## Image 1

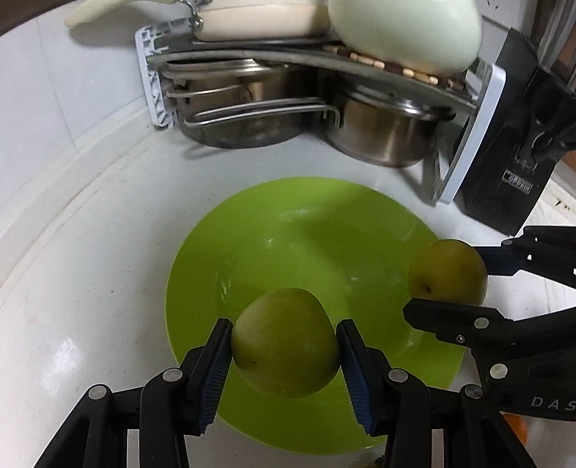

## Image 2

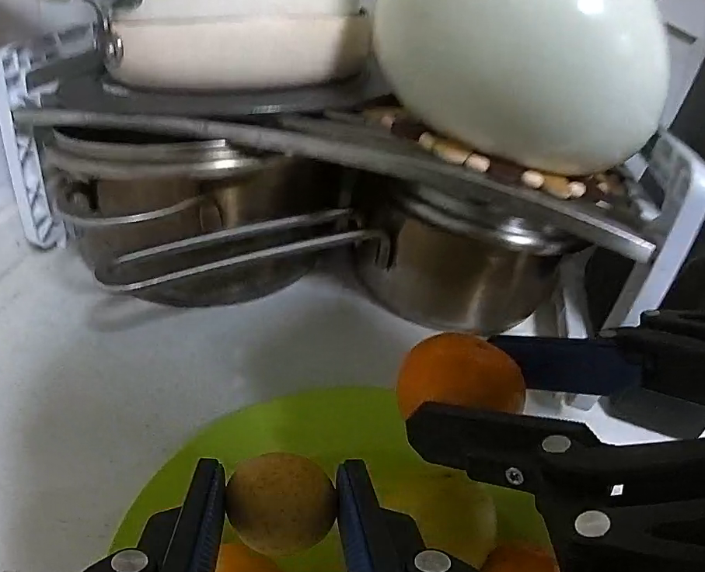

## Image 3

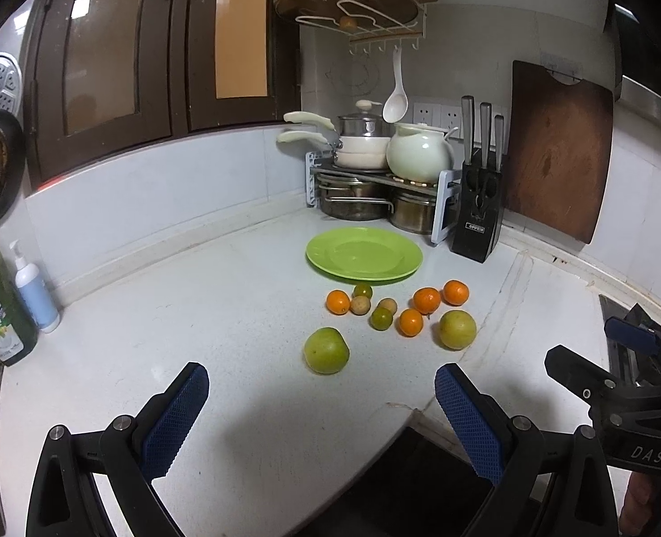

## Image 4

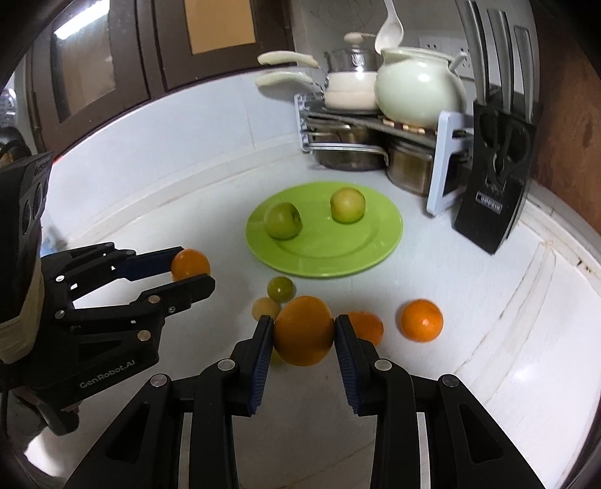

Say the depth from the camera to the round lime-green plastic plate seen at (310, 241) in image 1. 21.7 centimetres
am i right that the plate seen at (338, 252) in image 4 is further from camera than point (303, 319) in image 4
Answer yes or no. yes
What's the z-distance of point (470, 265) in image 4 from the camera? 24.9 centimetres
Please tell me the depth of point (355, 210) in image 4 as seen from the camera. 30.2 centimetres
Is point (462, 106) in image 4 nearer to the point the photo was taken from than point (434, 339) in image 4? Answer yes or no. no
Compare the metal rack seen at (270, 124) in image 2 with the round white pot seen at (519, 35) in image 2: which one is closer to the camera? the round white pot
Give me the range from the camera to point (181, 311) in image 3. 38.2 centimetres
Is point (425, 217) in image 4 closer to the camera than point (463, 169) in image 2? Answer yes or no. no
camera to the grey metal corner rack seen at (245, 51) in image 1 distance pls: 21.5 centimetres
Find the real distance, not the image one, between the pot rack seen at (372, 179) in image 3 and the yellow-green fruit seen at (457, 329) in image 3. 42.6 centimetres
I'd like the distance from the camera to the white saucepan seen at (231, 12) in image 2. 21.0 centimetres
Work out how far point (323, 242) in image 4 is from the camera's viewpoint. 30.4 centimetres
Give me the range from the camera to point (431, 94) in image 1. 18.1 centimetres
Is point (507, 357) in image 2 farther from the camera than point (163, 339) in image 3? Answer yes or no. no
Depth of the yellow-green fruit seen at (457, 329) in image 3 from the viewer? 30.1 centimetres
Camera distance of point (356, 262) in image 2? 32.7 centimetres
